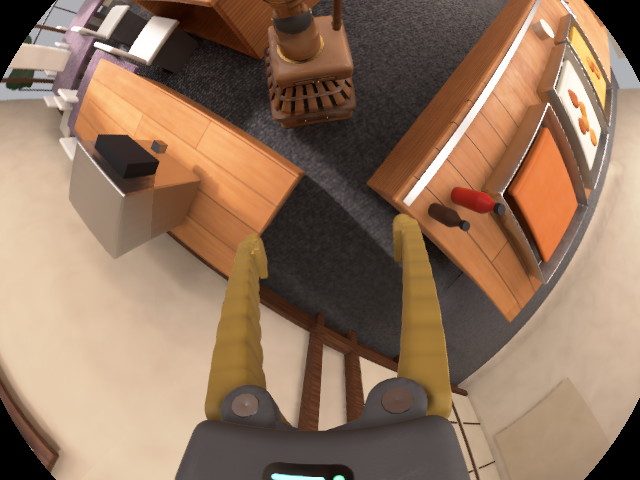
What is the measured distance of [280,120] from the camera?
1.15 m

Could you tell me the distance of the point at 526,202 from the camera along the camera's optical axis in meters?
0.58

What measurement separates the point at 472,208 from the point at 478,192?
2.22 inches

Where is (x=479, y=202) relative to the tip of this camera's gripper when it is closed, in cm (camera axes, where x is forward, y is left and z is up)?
(29.0, -47.8, 11.6)

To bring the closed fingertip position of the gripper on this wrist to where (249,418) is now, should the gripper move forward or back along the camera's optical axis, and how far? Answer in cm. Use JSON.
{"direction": "back", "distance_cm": 18.8}

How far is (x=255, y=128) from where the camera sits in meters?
1.46

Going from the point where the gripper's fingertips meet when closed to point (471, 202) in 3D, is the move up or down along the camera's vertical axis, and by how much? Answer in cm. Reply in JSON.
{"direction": "up", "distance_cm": 12.1}

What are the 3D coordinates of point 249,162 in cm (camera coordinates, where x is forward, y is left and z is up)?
(77.4, 27.6, 30.3)

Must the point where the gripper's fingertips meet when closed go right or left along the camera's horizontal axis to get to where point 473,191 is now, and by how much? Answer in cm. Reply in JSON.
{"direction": "right", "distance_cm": 49.3}

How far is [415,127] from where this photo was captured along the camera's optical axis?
3.958ft

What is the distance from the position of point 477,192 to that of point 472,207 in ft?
0.17

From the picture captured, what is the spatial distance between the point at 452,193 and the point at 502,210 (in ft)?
0.81

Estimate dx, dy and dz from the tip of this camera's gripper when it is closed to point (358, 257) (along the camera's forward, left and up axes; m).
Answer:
(1.537, -0.312, -0.145)

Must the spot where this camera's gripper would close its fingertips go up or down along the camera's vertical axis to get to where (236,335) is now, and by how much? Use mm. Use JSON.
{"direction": "down", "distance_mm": 44}

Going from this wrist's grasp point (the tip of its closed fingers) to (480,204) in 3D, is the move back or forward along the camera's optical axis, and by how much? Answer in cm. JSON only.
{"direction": "forward", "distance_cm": 28.8}

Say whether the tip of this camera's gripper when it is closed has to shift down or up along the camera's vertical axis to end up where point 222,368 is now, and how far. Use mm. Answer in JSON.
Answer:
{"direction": "down", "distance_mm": 50}

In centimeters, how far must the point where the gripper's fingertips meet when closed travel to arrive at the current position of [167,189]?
66.3

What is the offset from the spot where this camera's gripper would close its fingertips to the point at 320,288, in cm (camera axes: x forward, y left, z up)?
(165.3, 0.4, -43.2)

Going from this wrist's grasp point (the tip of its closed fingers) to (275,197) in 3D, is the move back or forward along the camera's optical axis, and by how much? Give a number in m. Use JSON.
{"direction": "forward", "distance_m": 0.583}

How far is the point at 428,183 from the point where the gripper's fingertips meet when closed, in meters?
0.63
